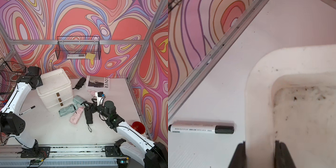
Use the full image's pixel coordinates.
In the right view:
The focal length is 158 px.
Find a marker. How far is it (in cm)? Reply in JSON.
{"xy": [201, 130], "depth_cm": 33.6}
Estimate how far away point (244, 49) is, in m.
0.40
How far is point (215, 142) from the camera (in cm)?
33.9
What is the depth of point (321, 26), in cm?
39.8
